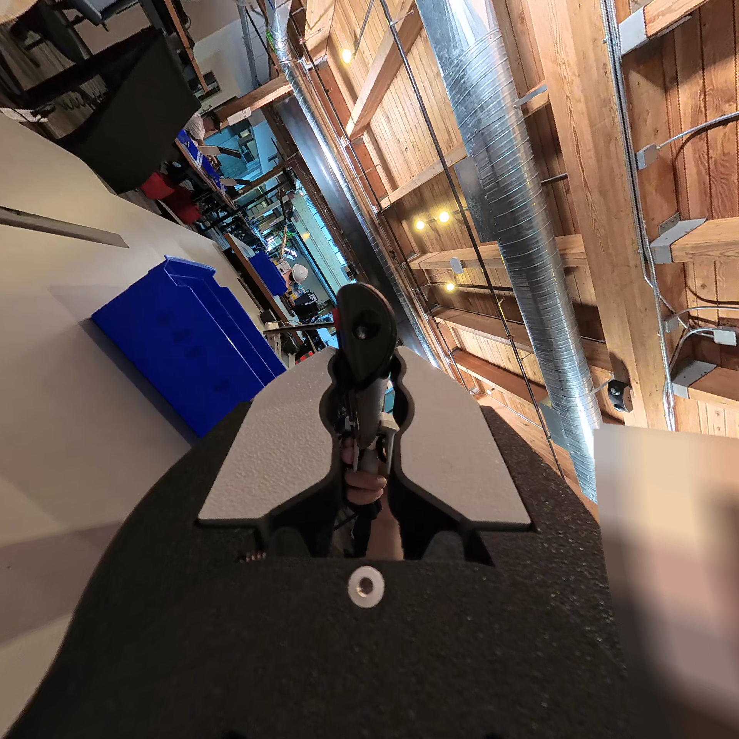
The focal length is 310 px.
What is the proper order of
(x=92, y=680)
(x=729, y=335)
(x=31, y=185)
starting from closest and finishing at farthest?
(x=92, y=680)
(x=31, y=185)
(x=729, y=335)

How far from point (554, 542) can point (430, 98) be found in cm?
495.8

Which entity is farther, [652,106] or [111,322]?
[652,106]

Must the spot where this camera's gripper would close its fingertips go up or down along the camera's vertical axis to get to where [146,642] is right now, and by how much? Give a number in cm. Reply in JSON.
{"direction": "down", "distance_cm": 4.6}

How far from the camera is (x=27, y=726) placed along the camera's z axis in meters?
0.04

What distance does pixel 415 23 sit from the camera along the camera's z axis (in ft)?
9.82

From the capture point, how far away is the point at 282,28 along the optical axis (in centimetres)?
437.4

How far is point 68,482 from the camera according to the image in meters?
0.20

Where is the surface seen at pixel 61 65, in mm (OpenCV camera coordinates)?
(-3403, -3356, 3420)

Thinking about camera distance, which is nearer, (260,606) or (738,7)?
(260,606)

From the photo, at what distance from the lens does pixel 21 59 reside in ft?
8.63

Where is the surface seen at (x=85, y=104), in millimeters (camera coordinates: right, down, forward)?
(-2757, -2570, 3007)

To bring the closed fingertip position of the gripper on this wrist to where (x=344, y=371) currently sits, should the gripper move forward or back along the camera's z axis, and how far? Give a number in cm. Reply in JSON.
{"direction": "back", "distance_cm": 2.3}

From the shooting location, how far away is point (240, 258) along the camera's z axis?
174.6 centimetres

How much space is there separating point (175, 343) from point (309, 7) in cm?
597.5

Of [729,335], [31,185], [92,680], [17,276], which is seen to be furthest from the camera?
[729,335]

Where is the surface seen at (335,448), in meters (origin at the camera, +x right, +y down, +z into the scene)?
(-0.009, 0.020, 0.079)

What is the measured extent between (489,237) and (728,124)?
1.41 metres

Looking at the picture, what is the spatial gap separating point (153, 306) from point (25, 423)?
16.0 cm

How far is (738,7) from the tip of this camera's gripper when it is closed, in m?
2.87

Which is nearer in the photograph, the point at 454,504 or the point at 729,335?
the point at 454,504

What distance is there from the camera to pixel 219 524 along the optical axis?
6.2 centimetres

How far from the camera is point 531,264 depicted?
2551mm

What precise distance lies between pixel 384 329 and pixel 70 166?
2.260ft

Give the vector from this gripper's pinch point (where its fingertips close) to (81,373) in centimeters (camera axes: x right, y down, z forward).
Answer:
(-24.7, 1.1, 12.3)

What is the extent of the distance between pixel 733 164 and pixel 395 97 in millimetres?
3902

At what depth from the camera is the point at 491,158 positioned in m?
2.25
